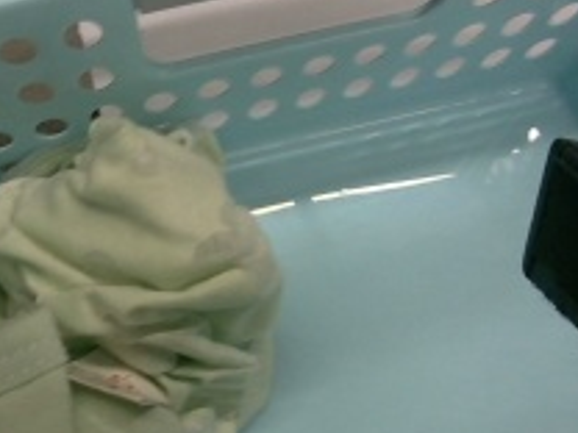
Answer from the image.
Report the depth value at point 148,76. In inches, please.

5.9

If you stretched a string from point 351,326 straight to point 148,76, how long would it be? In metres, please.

0.094

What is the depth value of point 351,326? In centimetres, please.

18.6

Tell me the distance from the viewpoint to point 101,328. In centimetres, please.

12.4

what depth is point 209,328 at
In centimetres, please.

14.0

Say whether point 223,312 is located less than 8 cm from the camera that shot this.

no

